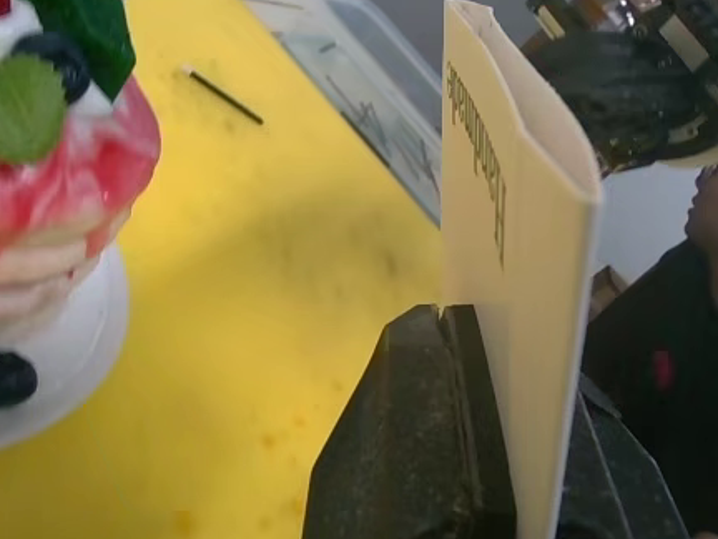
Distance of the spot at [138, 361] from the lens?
Roughly 19.0 cm
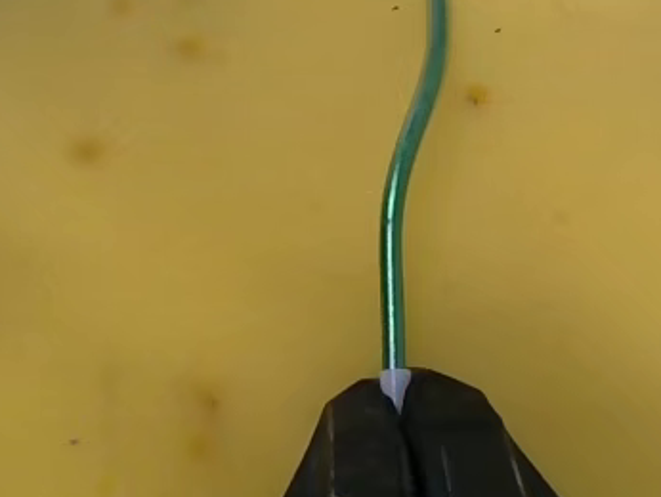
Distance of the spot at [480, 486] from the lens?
Roughly 6.9 cm
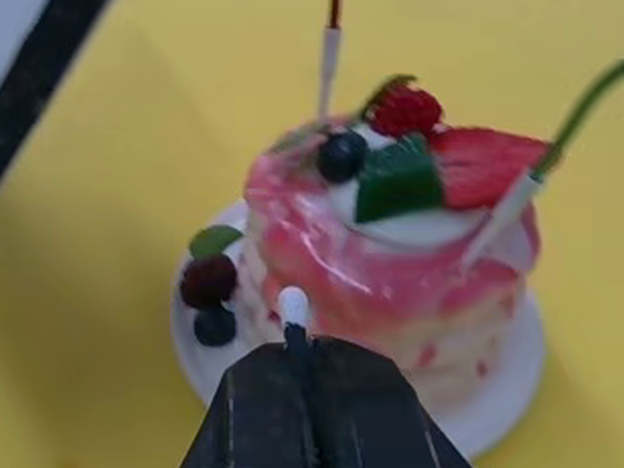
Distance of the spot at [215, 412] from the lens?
Roughly 7.6 cm
